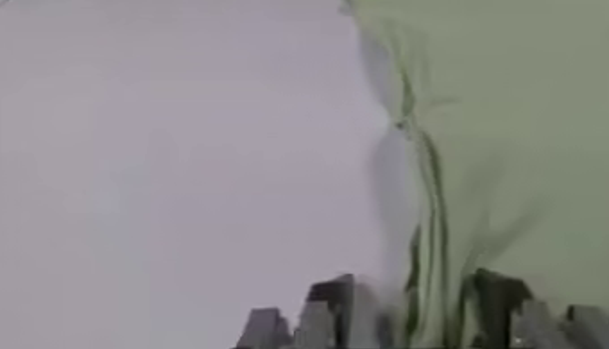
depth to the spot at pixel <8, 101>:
41 centimetres
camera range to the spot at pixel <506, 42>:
40 centimetres
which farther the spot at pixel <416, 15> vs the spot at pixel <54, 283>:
The spot at pixel <416, 15>
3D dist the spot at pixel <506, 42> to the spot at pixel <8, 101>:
34 centimetres
